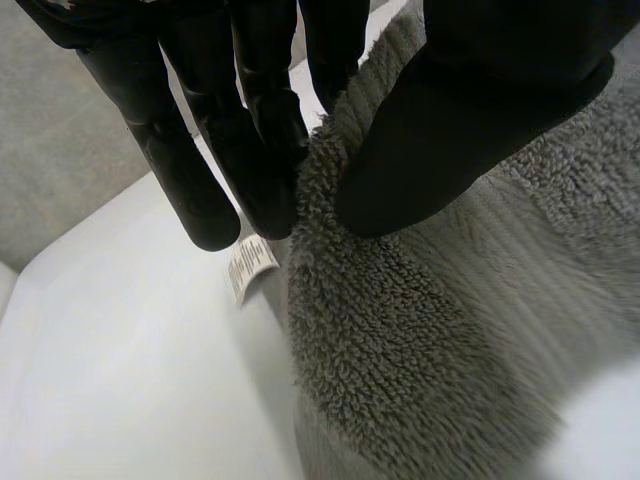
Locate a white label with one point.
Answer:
(250, 268)

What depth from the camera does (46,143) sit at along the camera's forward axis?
0.536 m

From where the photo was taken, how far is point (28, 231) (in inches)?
22.33

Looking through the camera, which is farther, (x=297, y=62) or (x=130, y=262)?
(x=297, y=62)

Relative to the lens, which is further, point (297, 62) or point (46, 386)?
point (297, 62)

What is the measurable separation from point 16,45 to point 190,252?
1.251ft

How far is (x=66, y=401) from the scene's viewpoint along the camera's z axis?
11.01 inches

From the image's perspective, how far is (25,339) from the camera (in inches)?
15.45

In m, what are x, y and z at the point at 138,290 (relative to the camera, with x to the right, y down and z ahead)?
(-0.163, 0.042, 0.349)

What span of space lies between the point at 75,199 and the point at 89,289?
246mm

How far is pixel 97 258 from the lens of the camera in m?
0.452

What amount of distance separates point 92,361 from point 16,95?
409mm

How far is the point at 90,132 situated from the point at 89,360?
1.255 ft

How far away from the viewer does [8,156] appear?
0.523m

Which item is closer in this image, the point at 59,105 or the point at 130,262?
the point at 130,262

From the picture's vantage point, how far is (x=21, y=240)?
56.8 centimetres

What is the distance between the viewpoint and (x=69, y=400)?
279 millimetres

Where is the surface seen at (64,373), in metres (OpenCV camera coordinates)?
(-0.204, 0.104, 0.310)
